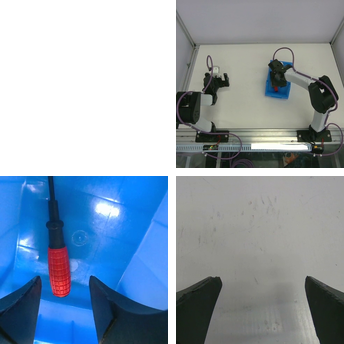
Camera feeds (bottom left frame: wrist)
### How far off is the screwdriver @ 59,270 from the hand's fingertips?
0.014 m.

